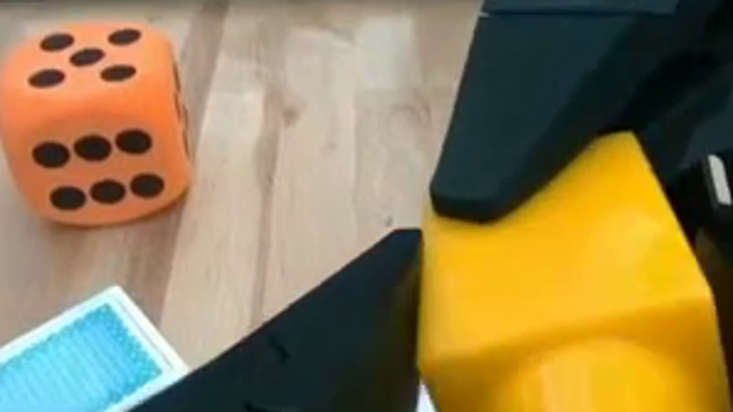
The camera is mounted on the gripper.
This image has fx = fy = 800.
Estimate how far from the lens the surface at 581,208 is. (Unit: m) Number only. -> 0.10
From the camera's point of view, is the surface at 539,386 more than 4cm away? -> yes
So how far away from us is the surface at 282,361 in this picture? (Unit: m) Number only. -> 0.07
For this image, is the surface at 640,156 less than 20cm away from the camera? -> yes
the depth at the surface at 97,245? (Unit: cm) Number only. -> 44
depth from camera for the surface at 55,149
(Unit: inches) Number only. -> 16
